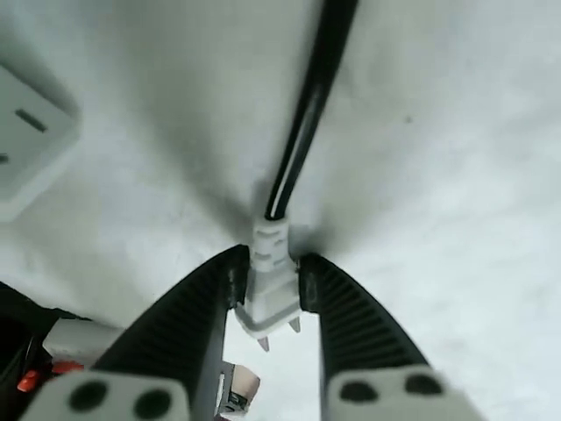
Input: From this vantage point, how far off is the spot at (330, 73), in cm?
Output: 7.6 centimetres
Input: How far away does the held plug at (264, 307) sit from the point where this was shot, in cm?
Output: 12.4 centimetres
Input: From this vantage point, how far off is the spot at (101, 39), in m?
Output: 0.083 metres
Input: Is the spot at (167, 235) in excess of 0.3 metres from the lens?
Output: nope
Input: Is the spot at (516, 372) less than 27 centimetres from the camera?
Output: yep
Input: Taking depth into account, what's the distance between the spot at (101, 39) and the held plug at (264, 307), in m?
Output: 0.084 metres
